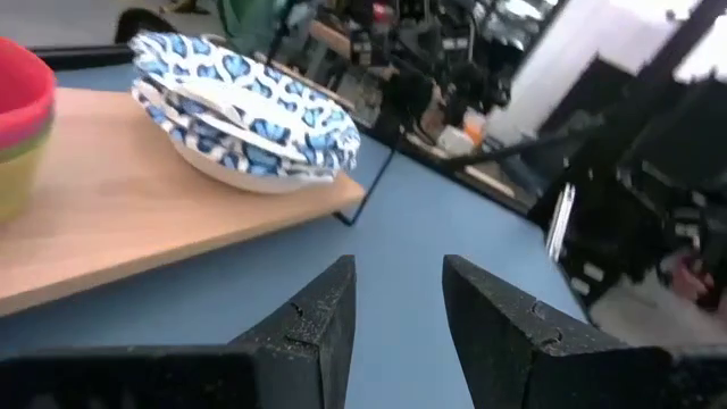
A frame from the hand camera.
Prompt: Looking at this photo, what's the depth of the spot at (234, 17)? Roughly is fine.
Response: Around 48 cm

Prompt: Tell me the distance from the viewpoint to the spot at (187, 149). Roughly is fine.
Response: Around 27 cm

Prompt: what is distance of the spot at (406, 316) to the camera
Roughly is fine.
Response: Around 35 cm

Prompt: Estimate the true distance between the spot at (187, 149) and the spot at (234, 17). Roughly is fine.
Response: Around 30 cm

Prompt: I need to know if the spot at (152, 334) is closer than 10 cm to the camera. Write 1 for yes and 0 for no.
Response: 0

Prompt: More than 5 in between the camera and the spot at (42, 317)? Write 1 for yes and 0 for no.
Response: 1

